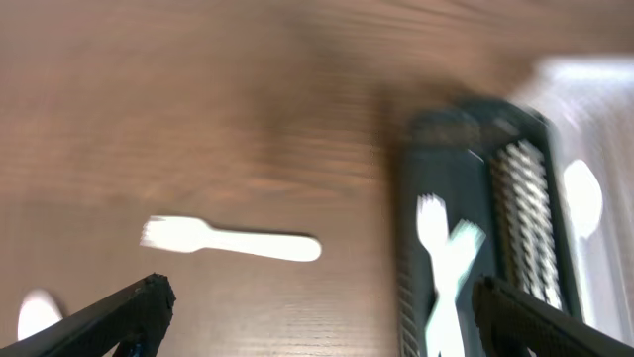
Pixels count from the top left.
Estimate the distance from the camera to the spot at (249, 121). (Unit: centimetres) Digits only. 32.8
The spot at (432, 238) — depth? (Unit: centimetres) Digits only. 32.1
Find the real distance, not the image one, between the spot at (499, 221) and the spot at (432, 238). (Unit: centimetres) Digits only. 7.1
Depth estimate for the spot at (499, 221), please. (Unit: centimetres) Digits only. 32.2
